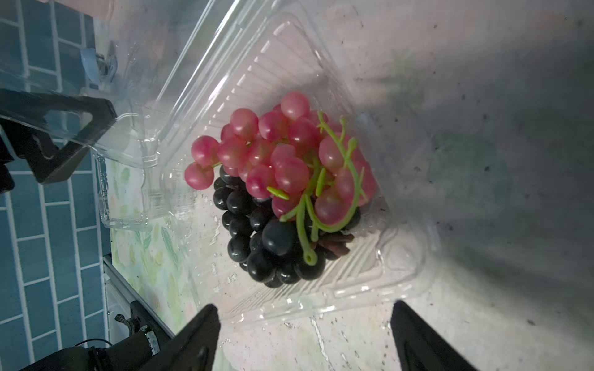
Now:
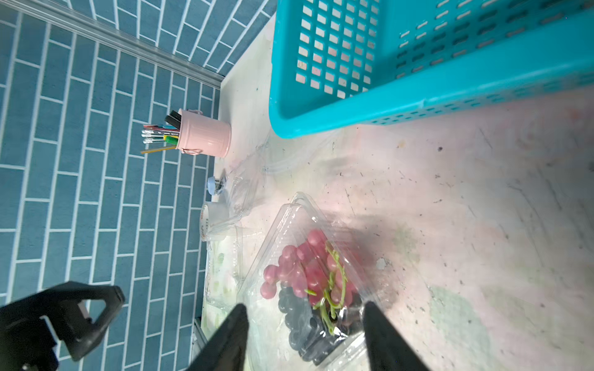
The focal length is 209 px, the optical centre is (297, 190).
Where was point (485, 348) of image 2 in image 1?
[502, 198]
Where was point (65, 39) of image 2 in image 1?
out of view
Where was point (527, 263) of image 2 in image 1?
out of view
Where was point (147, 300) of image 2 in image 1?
[11, 239]
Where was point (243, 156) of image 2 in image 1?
[139, 9]
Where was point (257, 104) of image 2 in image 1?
out of view
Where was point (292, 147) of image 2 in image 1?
out of view
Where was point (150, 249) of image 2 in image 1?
out of view
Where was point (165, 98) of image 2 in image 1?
out of view
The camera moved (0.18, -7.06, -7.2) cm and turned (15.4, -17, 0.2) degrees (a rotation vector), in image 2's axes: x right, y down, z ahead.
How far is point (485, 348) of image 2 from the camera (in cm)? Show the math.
Match in image 1: (502, 198)
Lens distortion: small, but non-square pixels can throw off triangulation
Depth by eye: about 13.5 cm
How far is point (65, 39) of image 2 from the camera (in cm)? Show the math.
Match in image 1: out of view, so can't triangulate
Depth by eye: about 49.5 cm
